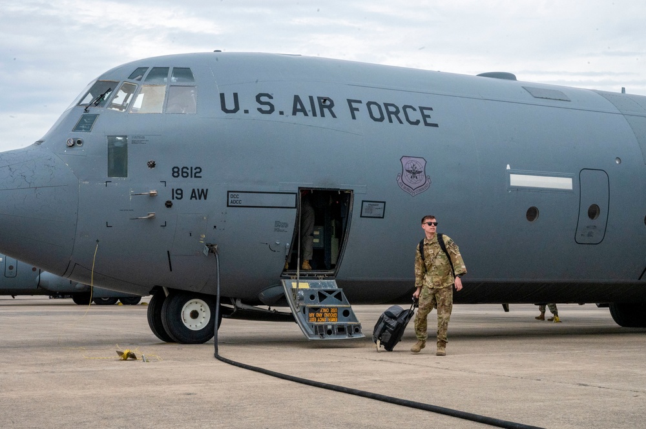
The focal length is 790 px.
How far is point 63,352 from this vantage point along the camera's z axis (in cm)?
1195

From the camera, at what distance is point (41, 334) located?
53.5ft

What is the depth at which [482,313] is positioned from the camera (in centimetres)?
2841

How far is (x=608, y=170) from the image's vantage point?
15461mm

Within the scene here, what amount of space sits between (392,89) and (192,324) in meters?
5.55

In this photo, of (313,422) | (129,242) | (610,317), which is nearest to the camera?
(313,422)

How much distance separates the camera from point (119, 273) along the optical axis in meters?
12.7

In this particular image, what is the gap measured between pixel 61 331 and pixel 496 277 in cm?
957

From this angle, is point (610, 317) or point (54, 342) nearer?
point (54, 342)

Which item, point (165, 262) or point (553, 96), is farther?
point (553, 96)

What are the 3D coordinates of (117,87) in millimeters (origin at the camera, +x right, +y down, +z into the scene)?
(-3401, -2110, 13047)

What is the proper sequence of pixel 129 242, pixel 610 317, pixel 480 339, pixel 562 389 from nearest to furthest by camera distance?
pixel 562 389
pixel 129 242
pixel 480 339
pixel 610 317

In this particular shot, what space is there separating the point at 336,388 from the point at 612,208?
31.2ft

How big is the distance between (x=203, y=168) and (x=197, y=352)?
9.70ft

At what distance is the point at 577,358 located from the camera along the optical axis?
36.7ft

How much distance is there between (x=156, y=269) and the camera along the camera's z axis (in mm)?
12719

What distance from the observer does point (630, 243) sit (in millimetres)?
15555

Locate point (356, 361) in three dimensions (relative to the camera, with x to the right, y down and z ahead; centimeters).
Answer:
(45, 201, 1073)

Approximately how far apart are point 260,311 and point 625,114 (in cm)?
883

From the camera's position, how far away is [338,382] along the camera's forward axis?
855 cm

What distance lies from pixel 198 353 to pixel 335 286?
289 centimetres

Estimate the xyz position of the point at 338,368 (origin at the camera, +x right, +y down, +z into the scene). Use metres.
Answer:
(0.20, 1.93, 9.84)
